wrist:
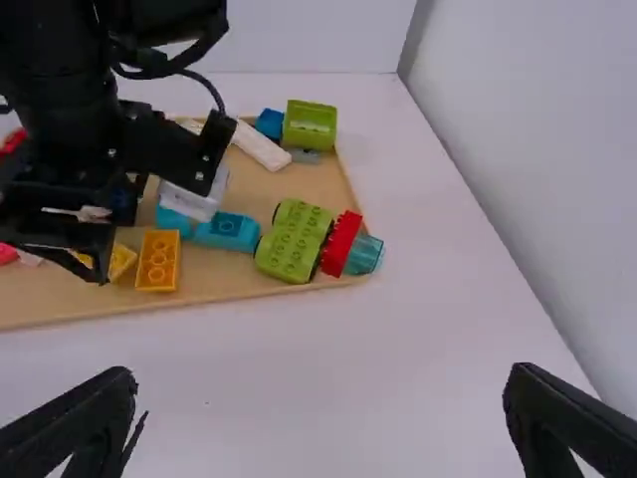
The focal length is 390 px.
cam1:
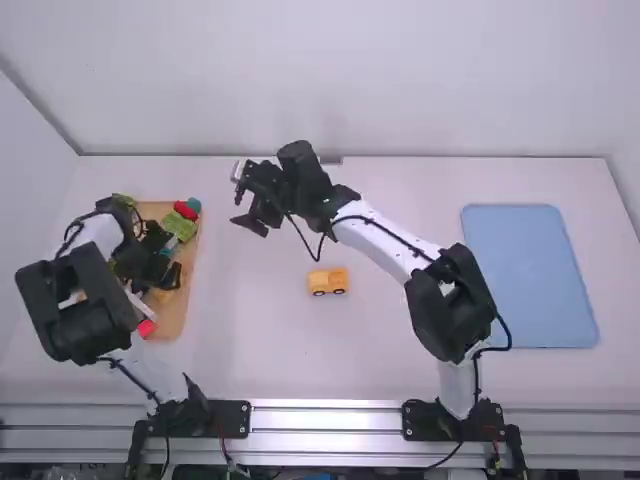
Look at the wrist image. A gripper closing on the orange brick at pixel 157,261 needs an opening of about 0.036m.
